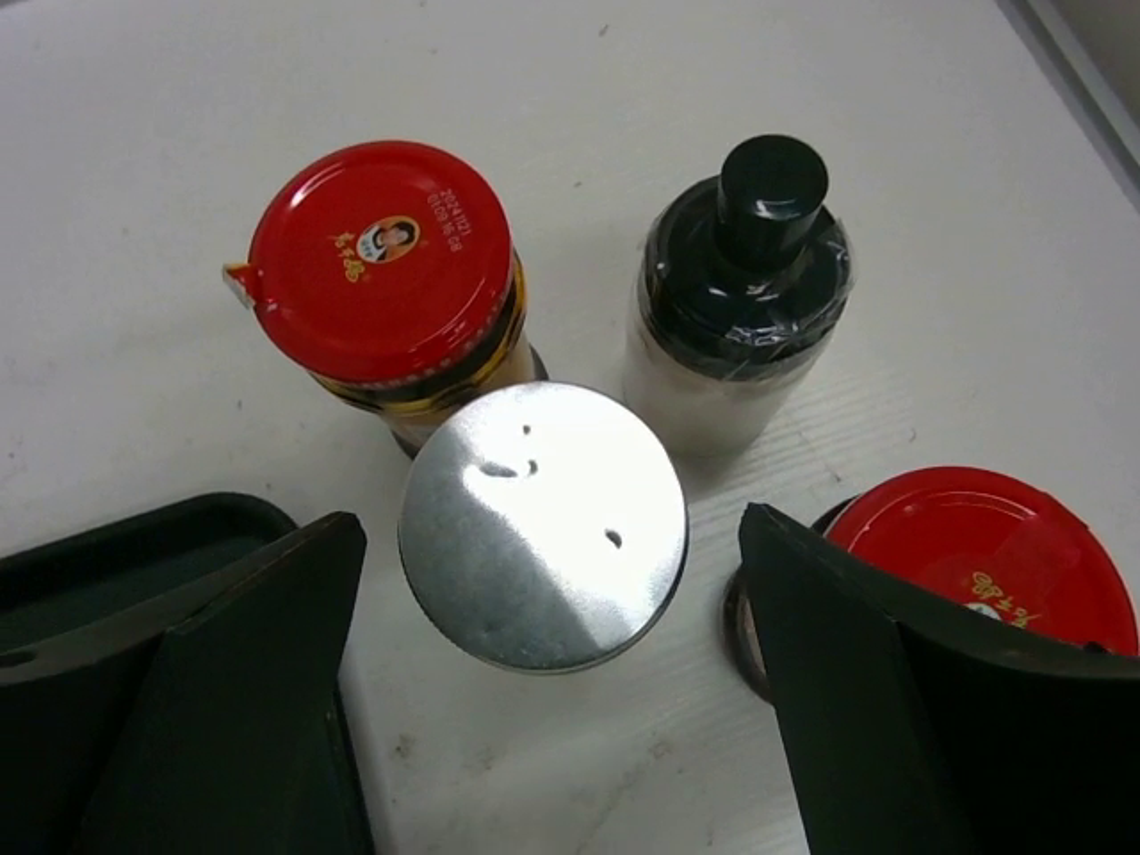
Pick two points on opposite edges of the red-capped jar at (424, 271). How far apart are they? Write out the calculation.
Actual span ~ 6.1 cm
Opposite edges: (303, 366), (503, 211)
Span in the image = sqrt((503 - 303)**2 + (366 - 211)**2) = 253 px
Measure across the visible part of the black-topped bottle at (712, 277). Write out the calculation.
Actual span ~ 5.8 cm
Opposite edges: (651, 231), (817, 357)
Span in the image = sqrt((817 - 651)**2 + (357 - 231)**2) = 208 px
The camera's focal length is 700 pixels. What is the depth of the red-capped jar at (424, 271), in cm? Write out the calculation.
Depth = focal length * actual span / span in the image = 700 * 6.1 / 253 = 16.9 cm
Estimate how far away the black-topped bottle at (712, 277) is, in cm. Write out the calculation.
Depth = focal length * actual span / span in the image = 700 * 5.8 / 208 = 19.5 cm
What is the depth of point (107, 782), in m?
0.07
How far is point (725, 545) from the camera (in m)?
0.28
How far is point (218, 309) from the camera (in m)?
0.32
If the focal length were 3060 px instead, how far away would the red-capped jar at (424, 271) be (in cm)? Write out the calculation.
Depth = focal length * actual span / span in the image = 3060 * 6.1 / 253 = 73.8 cm
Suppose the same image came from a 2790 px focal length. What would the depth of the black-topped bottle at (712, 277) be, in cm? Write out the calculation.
Depth = focal length * actual span / span in the image = 2790 * 5.8 / 208 = 77.8 cm
